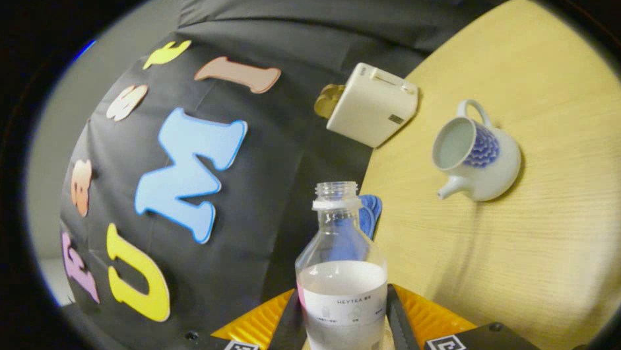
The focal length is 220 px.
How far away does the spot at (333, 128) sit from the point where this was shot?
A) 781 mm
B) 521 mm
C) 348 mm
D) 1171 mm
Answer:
B)
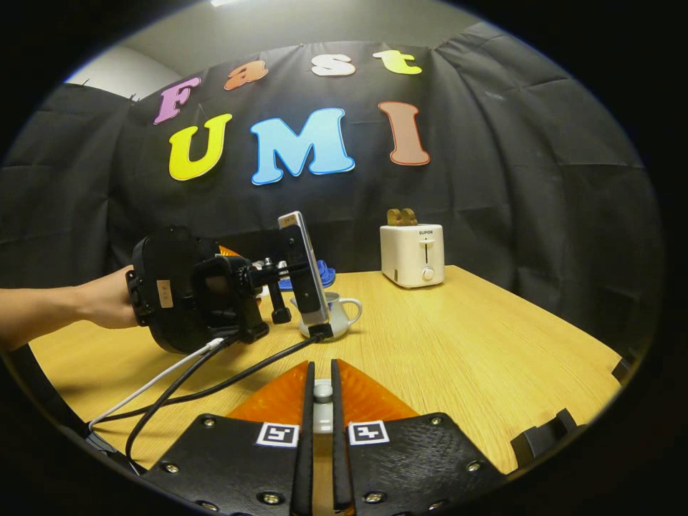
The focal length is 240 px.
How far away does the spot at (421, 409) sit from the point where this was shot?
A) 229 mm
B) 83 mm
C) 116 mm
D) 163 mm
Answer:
D)
